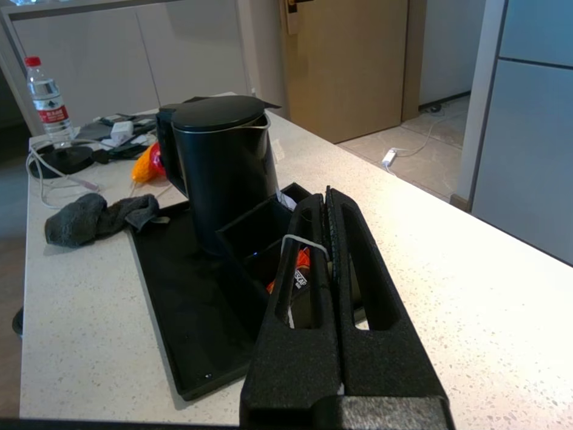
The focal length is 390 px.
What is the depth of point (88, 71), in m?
1.796
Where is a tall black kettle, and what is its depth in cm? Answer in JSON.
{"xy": [212, 129], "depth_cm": 44.8}
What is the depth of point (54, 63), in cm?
172.5
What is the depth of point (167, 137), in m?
0.559
